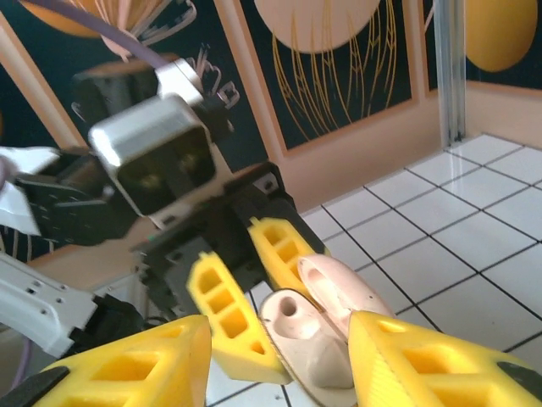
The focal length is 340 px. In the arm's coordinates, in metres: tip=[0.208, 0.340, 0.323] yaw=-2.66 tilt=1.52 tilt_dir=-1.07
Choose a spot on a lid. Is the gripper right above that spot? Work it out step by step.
Lid: at (334, 284)
Spot straight below the gripper: (309, 403)
Offset right in the image ≈ 0.018 m
Offset up in the image ≈ 0.029 m
Image right, in the arm's axes = (cos(yaw), sin(yaw)) = (cos(-2.66), sin(-2.66)) = (-0.886, -0.463)
Image up, in the arm's axes = (-sin(yaw), cos(yaw)) = (0.463, -0.886)
Move = offset right · image right + offset up · image up = 0.018 · (-0.886, -0.463) + 0.029 · (0.463, -0.886) = (-0.003, -0.034) m
Target = tip + move = (0.208, 0.340) + (-0.003, -0.034) = (0.205, 0.306) m
Distance to move = √((-0.003)² + (-0.034)²) = 0.034 m
Lined up (within 0.02 m)? 0.034 ≥ 0.02, so no
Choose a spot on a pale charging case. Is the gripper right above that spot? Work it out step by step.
Pale charging case: at (307, 335)
Spot straight below the gripper: (309, 403)
Offset right in the image ≈ 0.003 m
Offset up in the image ≈ 0.023 m
Image right, in the arm's axes = (cos(yaw), sin(yaw)) = (cos(-2.66), sin(-2.66)) = (-0.886, -0.463)
Image up, in the arm's axes = (-sin(yaw), cos(yaw)) = (0.463, -0.886)
Move = offset right · image right + offset up · image up = 0.003 · (-0.886, -0.463) + 0.023 · (0.463, -0.886) = (0.008, -0.022) m
Target = tip + move = (0.208, 0.340) + (0.008, -0.022) = (0.216, 0.318) m
Distance to move = √(0.008² + (-0.022)²) = 0.023 m
Lined up (within 0.02 m)? 0.023 ≥ 0.02, so no
